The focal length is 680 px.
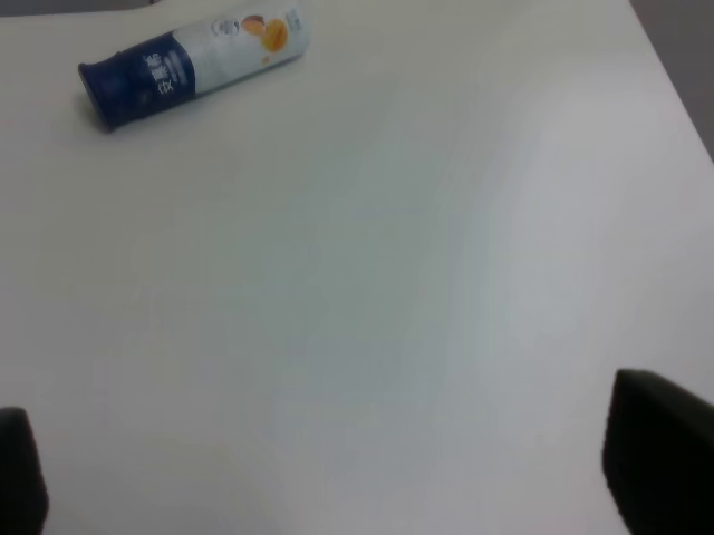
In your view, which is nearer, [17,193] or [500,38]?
[17,193]

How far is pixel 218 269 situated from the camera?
0.448 meters

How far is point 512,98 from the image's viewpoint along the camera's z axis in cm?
54.3

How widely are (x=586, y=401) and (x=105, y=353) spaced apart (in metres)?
0.285

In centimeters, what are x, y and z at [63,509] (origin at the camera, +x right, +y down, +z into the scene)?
(-15.8, 12.0, 36.2)

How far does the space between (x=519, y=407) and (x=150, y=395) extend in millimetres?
214

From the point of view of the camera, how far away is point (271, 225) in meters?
0.469

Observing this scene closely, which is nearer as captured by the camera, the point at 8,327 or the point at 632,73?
the point at 8,327

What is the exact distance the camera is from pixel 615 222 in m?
0.475

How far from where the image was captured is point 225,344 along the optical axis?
41.7cm

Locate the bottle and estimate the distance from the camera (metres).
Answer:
(191, 65), 0.502 metres

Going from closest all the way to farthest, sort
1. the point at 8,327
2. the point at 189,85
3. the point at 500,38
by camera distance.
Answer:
1. the point at 8,327
2. the point at 189,85
3. the point at 500,38

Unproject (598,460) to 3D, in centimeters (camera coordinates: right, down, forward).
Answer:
(12.9, 9.9, 38.0)

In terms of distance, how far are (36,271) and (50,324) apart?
44 millimetres

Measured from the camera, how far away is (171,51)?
1.627 feet

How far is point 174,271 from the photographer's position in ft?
1.466

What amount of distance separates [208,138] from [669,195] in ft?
1.106

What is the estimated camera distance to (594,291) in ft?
1.453
